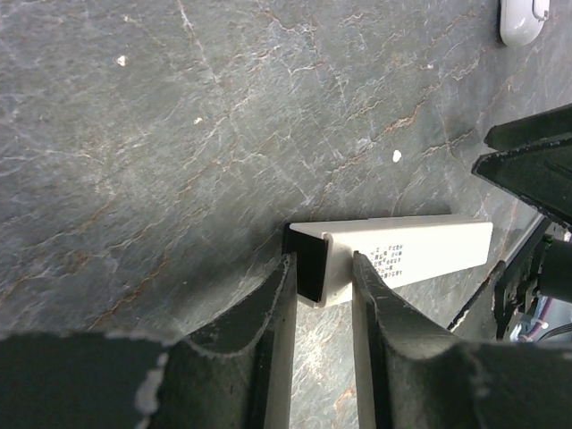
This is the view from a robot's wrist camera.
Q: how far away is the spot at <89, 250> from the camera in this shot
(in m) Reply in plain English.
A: The spot at <89, 250> has a depth from the camera of 0.111 meters.
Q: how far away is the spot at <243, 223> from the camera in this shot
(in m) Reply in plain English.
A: The spot at <243, 223> has a depth from the camera of 0.143 meters.
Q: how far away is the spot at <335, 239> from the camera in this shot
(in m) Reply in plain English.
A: The spot at <335, 239> has a depth from the camera of 0.140 meters.
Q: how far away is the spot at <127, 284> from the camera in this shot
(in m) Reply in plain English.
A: The spot at <127, 284> has a depth from the camera of 0.119 meters.
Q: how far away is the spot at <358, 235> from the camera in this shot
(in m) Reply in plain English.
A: The spot at <358, 235> has a depth from the camera of 0.147 meters.
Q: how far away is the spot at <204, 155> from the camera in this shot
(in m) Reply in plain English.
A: The spot at <204, 155> has a depth from the camera of 0.128 meters.
